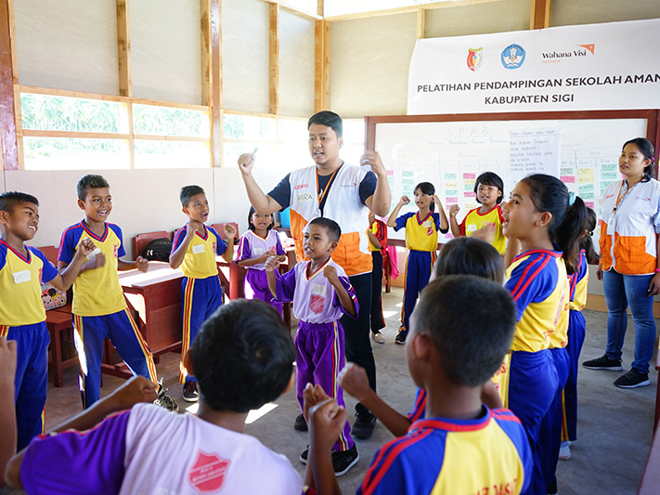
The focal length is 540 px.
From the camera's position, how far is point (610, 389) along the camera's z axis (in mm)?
3763

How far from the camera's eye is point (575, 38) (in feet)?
21.5

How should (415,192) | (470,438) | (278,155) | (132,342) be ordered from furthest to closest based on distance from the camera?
(278,155), (415,192), (132,342), (470,438)

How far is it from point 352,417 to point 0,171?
362 centimetres

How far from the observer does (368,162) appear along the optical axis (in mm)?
2400

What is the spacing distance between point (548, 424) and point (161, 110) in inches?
218

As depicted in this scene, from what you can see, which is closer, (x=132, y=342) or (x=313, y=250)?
(x=313, y=250)

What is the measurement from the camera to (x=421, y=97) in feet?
24.7

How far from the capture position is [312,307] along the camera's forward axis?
2.61 m

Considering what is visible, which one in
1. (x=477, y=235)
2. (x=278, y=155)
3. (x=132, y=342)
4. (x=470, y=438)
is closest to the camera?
(x=470, y=438)

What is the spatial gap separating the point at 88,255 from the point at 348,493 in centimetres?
185

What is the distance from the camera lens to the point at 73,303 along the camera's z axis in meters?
2.99

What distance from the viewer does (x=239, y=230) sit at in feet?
23.5

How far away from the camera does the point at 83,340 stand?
2990 mm

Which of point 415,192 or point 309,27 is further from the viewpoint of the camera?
point 309,27

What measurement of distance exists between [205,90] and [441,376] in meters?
6.38

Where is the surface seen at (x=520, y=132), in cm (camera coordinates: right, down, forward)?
(196, -118, 551)

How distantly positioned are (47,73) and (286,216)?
353 cm

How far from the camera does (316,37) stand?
8.45m

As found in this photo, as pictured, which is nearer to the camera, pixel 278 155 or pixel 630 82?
pixel 630 82

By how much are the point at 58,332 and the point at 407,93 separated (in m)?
5.91

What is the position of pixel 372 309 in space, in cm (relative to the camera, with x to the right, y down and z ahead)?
(39, 56, 485)

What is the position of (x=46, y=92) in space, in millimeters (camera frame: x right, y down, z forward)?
(-2625, -1438, 4984)
